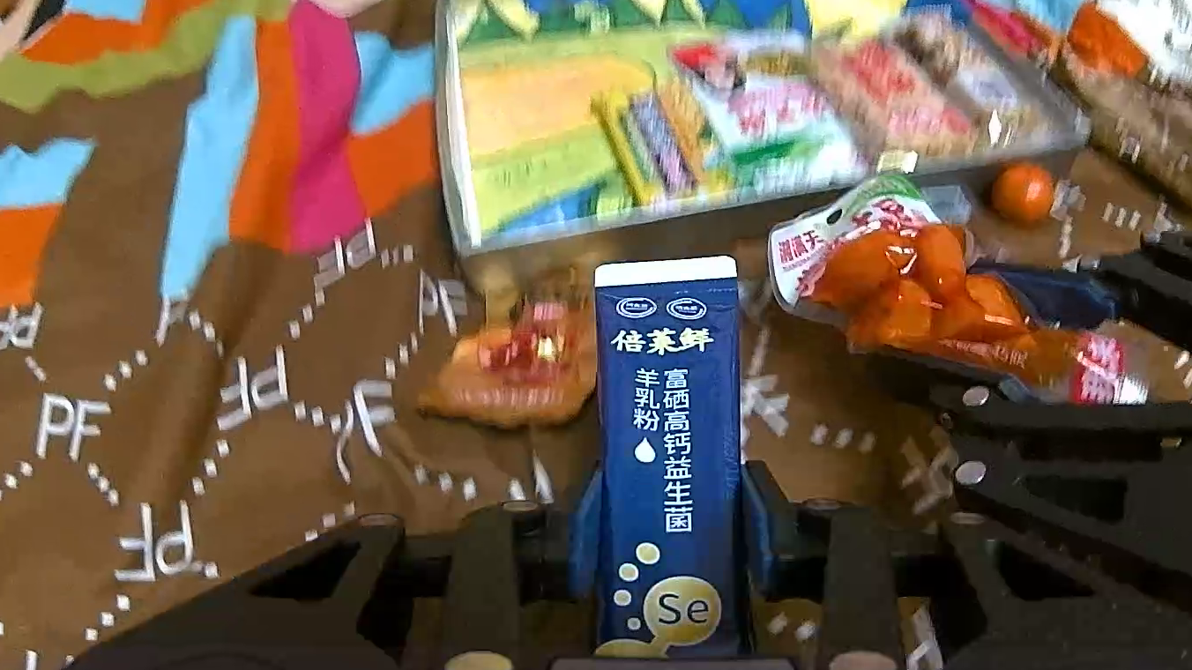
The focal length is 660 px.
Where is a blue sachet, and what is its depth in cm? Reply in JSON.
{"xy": [667, 415], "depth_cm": 13.3}
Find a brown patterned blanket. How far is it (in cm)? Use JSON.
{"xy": [138, 327], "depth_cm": 20.0}
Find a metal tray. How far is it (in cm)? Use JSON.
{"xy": [457, 202], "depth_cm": 26.9}
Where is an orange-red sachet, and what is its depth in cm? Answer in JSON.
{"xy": [513, 371], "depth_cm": 22.8}
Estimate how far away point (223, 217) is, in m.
0.225
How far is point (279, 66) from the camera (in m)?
0.279
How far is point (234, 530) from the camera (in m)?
0.164
